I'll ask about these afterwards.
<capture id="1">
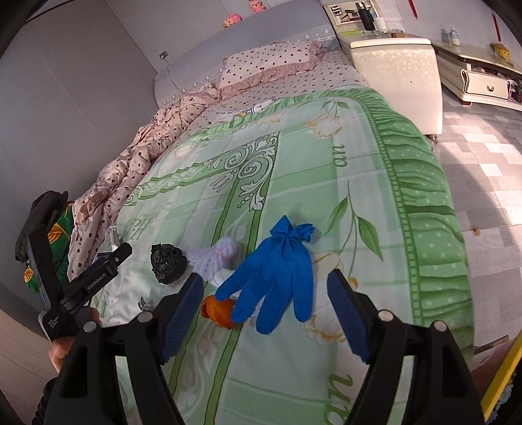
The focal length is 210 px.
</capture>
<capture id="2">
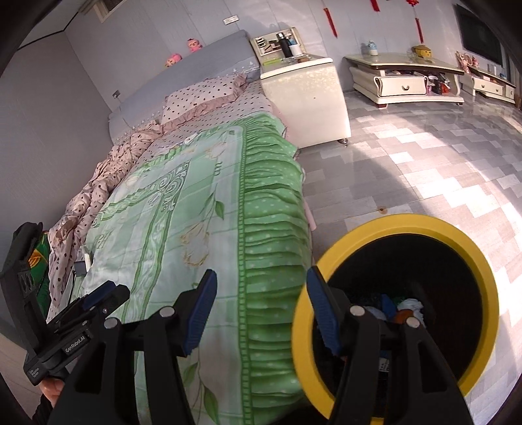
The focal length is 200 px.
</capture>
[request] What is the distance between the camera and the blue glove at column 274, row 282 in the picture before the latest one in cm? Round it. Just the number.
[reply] 24
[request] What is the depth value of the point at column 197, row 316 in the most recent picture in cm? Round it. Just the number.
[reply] 9
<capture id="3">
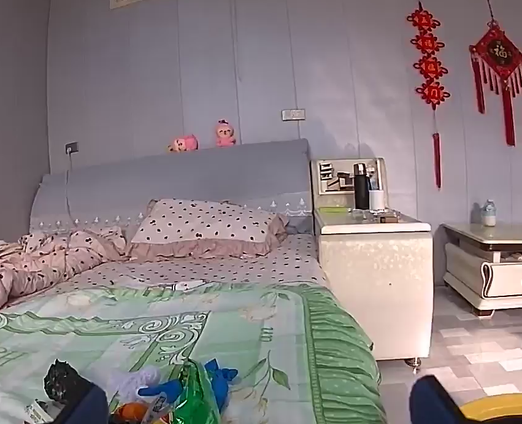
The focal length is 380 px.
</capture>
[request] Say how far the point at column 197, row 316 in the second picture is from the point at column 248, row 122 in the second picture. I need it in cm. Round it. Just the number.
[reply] 70
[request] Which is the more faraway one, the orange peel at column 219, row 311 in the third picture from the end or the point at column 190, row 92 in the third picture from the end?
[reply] point at column 190, row 92 in the third picture from the end
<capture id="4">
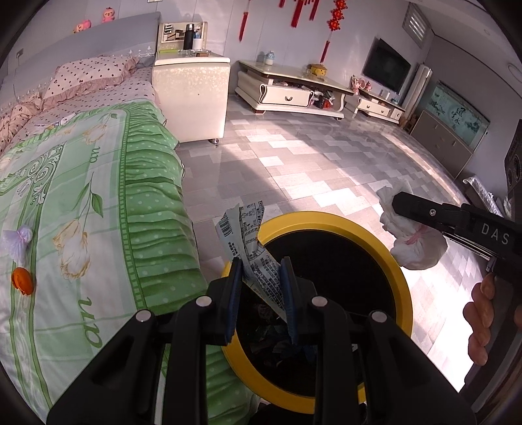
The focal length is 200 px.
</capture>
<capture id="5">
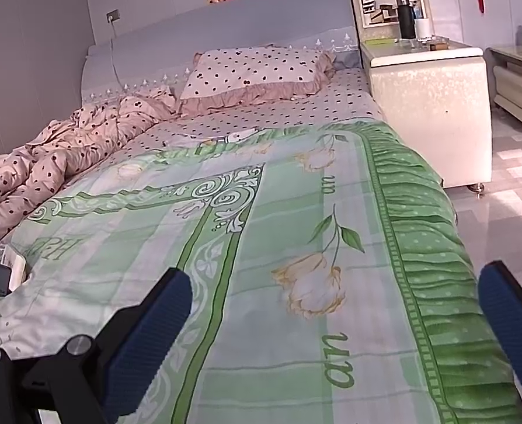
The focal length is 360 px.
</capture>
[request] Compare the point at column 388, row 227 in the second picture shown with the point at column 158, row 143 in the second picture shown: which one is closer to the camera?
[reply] point at column 388, row 227 in the second picture shown
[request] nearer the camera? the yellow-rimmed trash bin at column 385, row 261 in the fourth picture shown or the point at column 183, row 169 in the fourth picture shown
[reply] yellow-rimmed trash bin at column 385, row 261 in the fourth picture shown
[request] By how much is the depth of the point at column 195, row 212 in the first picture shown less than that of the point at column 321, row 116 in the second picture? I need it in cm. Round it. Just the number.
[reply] 62
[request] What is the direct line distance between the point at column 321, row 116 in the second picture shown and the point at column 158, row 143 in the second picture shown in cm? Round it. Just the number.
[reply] 125
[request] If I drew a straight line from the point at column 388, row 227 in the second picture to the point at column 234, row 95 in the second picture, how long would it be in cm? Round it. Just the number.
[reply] 147
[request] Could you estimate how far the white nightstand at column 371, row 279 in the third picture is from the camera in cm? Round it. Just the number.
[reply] 139
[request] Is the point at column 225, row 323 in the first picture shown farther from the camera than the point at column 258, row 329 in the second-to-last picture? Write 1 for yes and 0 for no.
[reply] 0
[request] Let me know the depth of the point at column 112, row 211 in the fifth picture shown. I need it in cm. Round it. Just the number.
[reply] 80
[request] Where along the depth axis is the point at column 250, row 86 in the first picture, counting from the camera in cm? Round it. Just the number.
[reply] 130
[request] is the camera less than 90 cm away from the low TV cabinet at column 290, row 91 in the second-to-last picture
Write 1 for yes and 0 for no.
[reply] 0
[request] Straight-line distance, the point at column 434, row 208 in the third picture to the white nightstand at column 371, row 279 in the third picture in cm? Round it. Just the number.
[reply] 137
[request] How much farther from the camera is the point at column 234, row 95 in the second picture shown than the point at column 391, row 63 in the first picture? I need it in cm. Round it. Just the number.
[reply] 64
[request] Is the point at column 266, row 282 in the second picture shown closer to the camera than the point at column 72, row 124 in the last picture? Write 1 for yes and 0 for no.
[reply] 1
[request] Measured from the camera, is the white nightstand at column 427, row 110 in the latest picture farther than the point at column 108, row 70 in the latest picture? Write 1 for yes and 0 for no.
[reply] 0
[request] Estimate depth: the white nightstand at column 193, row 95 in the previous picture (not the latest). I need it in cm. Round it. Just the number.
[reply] 97
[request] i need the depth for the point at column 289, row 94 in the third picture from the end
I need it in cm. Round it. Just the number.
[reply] 253
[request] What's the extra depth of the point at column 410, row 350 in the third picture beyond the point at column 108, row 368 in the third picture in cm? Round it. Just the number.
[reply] 79
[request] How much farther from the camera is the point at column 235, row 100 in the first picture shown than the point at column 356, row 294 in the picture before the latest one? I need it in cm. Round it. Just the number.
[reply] 93
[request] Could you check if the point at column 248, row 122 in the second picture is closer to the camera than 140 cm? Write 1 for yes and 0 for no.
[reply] 1
